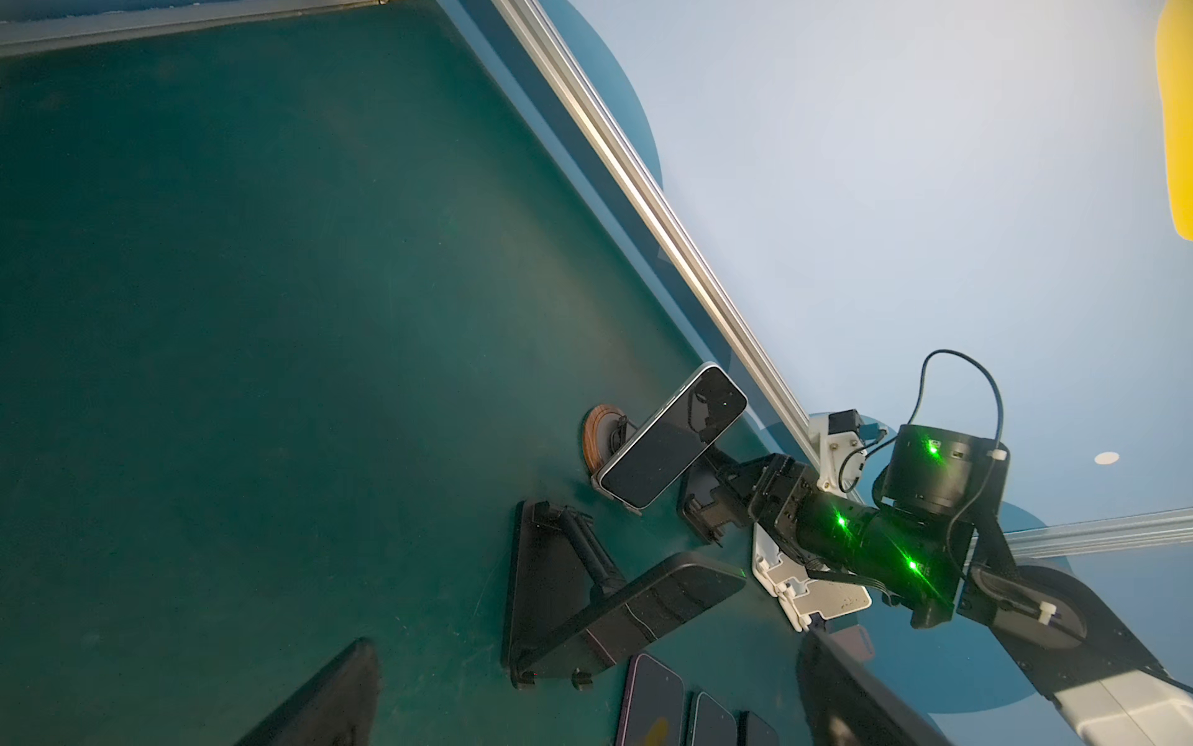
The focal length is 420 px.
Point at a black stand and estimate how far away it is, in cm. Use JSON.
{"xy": [581, 617], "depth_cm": 24.0}
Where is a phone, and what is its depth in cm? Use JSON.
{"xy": [706, 405], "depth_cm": 36.2}
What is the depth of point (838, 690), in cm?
7.7
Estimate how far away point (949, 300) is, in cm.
51.5
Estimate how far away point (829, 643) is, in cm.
8.3
